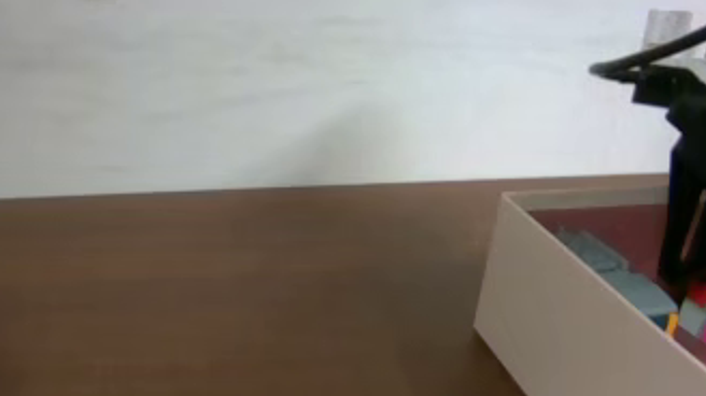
1. How far is the surface at (347, 93) from where the picture was taken? Use centimetres.
It's about 60.3 centimeters away.
2. From where the camera is, is the surface at (149, 65) the more distant one compared to the surface at (26, 267)?
yes
3. How far do you reckon the surface at (457, 134) is from the surface at (347, 93)? Use centimetres.
Roughly 10.9 centimeters in a straight line.
4. am i right that the surface at (620, 119) is further from camera than the surface at (306, 315)
yes
5. What is the depth value of the surface at (457, 134)? Use centimetres.
About 64.7 centimeters from the camera.
6. need distance the surface at (26, 267) to the surface at (440, 313)
Use centimetres.
28.4 centimeters
7. Estimate how far from the lens the surface at (440, 313) is. Use centimetres.
Depth: 46.0 centimeters.
8. Give me the direct distance from the surface at (149, 65) to the surface at (620, 119). Use centimetres.
roughly 42.1 centimeters
